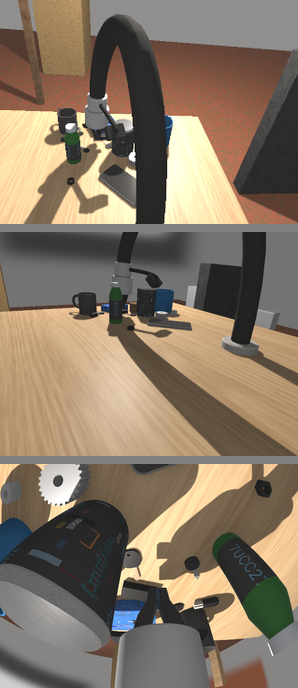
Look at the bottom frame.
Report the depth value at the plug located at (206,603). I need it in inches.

Maybe 8 inches.

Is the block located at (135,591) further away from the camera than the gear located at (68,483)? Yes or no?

Yes

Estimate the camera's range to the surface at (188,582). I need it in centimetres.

Roughly 18 centimetres from the viewpoint.

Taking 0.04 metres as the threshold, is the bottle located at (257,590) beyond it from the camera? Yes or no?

Yes

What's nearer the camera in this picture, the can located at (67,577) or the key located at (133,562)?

The can sits closer.

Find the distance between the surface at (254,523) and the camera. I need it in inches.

It's roughly 5 inches from the lens.

